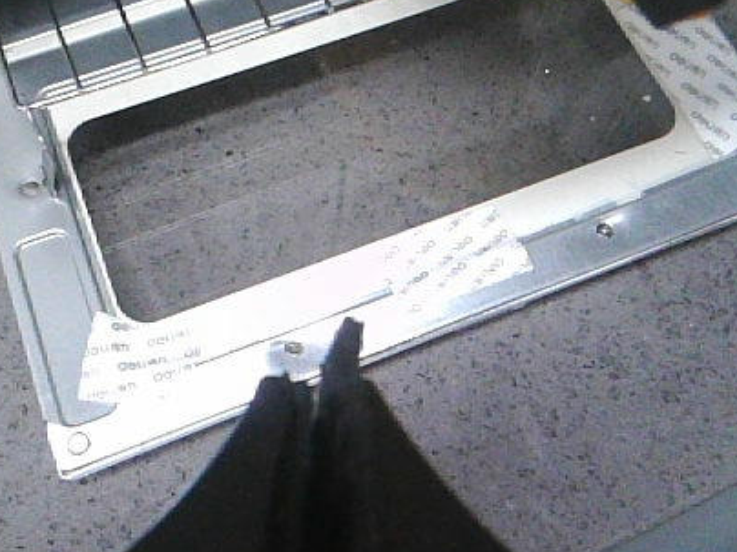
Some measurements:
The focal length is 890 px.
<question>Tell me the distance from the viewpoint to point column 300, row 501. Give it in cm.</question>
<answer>10.8 centimeters.</answer>
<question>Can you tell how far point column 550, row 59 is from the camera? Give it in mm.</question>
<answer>397 millimeters.</answer>
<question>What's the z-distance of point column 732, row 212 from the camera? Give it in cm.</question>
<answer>32.7 centimeters.</answer>
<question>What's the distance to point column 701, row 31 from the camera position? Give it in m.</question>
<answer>0.352 meters.</answer>
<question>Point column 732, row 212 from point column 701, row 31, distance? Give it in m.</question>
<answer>0.076 meters.</answer>
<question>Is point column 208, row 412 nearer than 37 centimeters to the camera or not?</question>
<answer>Yes.</answer>
